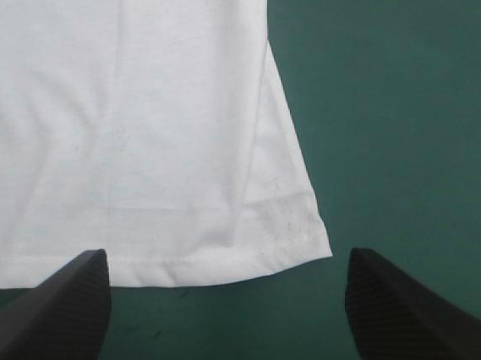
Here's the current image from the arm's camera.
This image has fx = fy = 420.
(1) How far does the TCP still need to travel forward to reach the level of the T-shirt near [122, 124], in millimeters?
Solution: 203 millimeters.
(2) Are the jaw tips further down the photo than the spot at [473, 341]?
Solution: No.
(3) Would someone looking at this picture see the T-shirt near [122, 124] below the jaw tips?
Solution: No.
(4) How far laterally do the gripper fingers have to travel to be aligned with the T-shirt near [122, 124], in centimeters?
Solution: Left by 7.6 centimeters.
